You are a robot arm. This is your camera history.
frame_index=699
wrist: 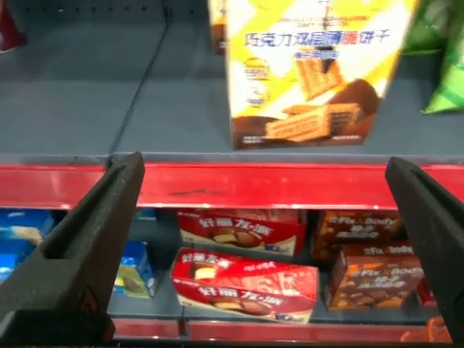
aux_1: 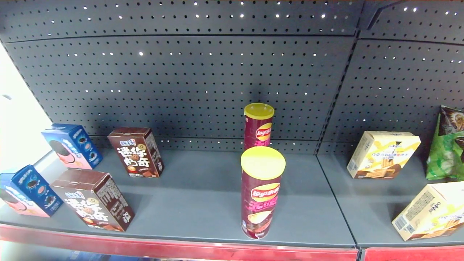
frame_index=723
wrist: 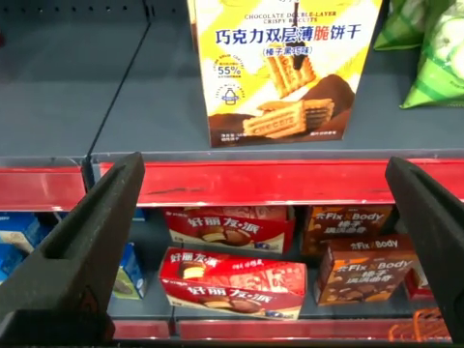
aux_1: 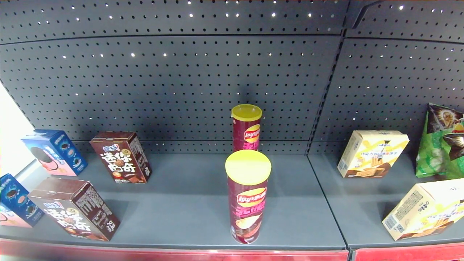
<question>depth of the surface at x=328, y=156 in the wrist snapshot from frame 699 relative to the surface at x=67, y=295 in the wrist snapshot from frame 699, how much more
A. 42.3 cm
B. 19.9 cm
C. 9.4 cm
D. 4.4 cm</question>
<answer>B</answer>
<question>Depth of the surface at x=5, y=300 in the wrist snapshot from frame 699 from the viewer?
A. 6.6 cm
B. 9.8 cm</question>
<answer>A</answer>
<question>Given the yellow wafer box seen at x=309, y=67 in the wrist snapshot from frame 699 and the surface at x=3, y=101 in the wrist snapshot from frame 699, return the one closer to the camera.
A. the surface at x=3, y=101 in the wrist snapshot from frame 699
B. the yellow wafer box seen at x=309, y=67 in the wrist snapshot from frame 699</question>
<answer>B</answer>
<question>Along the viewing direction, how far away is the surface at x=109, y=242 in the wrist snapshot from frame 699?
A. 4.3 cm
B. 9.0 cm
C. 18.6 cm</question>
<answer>B</answer>
